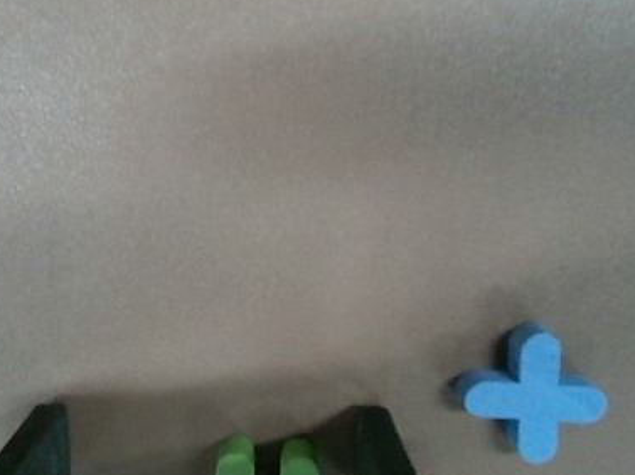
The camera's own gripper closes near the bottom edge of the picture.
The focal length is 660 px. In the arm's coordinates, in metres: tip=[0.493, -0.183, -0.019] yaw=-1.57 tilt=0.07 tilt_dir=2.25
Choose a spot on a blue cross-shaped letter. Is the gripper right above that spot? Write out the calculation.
Blue cross-shaped letter: at (536, 398)
Where the gripper would land: (210, 457)
Gap right in the image ≈ 0.073 m
Gap up in the image ≈ 0.024 m
Image right, in the arm's axes = (cos(yaw), sin(yaw)) = (cos(-1.57), sin(-1.57)) = (0.001, -1.000)
Image up, in the arm's axes = (-sin(yaw), cos(yaw)) = (1.000, 0.001)
Move = gap right * image right + gap up * image up = 0.073 * (0.001, -1.000) + 0.024 * (1.000, 0.001) = (0.024, -0.073) m
New position = tip + move = (0.493, -0.183) + (0.024, -0.073) = (0.517, -0.256) m
Distance to move = sqrt(0.024^2 + (-0.073)^2) = 0.077 m
Lined up (within 0.02 m)? 0.077 >= 0.02, so no
